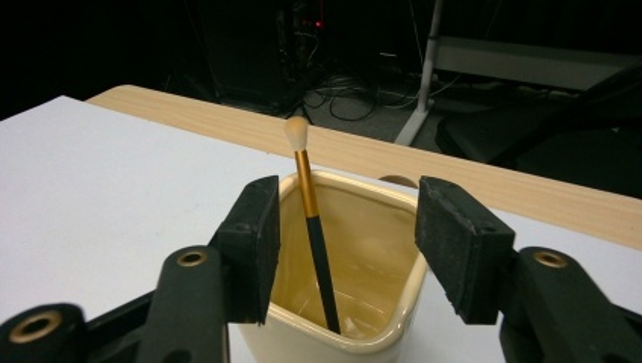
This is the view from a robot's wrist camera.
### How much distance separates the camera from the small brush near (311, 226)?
0.170 m

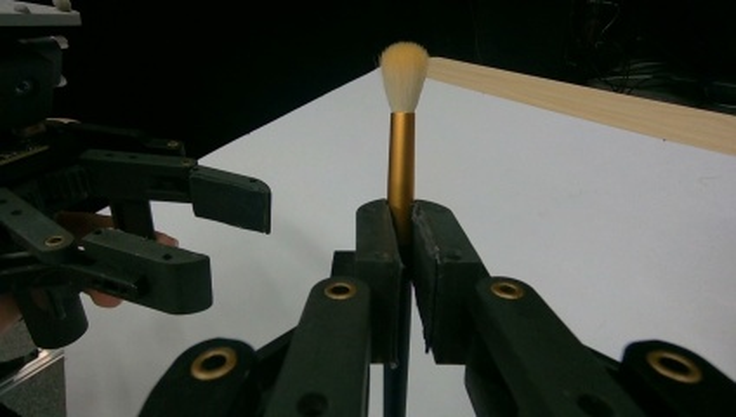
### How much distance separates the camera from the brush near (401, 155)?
0.087 m

